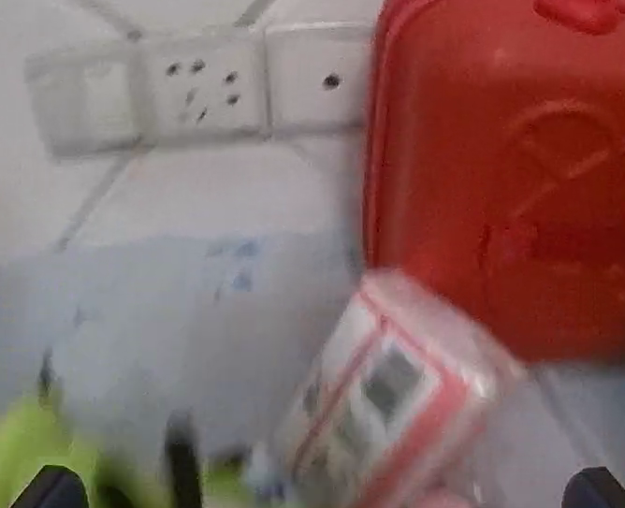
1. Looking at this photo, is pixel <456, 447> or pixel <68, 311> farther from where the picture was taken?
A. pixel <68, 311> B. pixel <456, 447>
A. pixel <68, 311>
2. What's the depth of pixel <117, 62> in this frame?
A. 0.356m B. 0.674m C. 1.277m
A. 0.356m
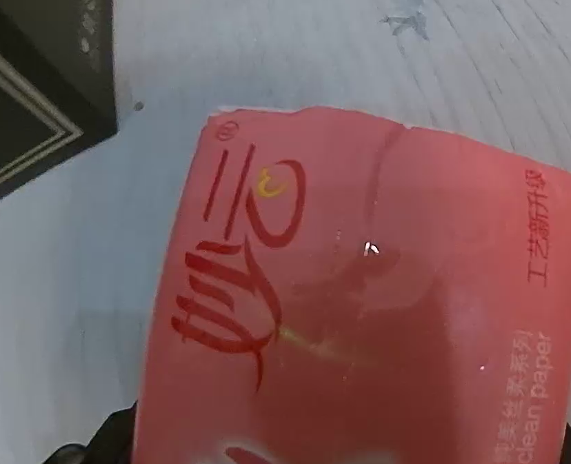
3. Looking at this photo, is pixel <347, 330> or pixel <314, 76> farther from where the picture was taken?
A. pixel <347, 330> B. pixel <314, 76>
B. pixel <314, 76>
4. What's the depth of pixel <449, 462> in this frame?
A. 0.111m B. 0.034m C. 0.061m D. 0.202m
C. 0.061m
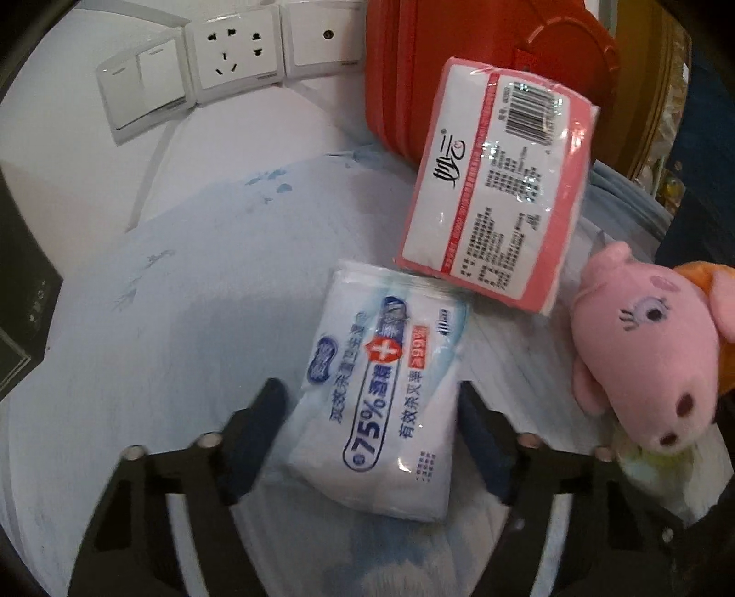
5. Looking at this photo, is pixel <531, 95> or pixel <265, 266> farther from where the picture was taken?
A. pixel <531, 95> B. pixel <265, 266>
B. pixel <265, 266>
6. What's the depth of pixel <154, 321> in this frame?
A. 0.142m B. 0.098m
A. 0.142m
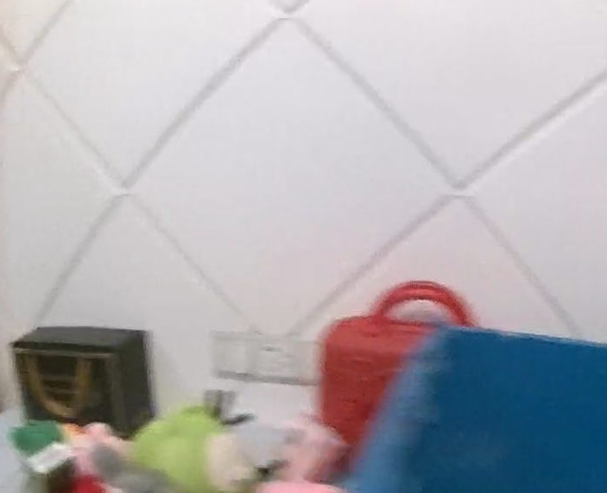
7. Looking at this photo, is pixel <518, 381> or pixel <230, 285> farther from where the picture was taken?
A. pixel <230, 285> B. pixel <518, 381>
A. pixel <230, 285>
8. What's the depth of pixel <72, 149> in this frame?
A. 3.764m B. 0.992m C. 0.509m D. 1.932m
B. 0.992m
